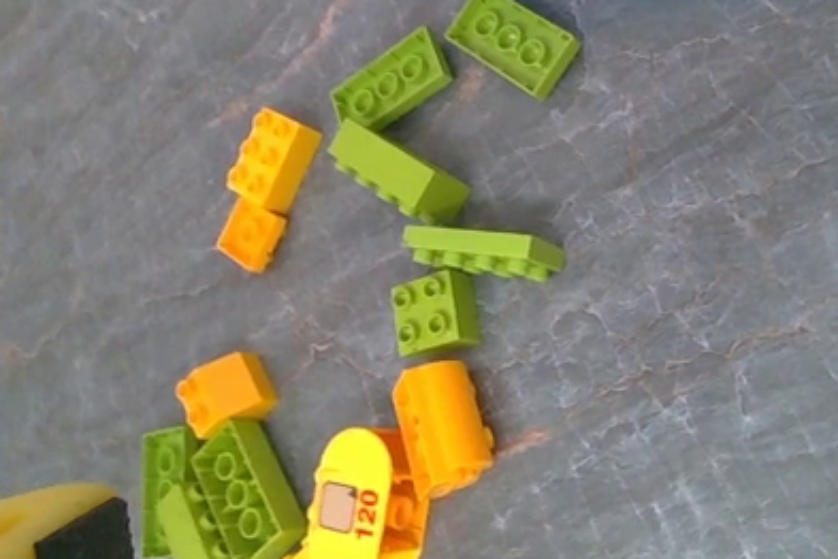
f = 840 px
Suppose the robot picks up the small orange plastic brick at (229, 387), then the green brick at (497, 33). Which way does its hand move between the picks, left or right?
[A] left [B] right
[B]
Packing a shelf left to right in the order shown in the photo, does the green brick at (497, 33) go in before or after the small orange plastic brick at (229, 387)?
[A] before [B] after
[B]
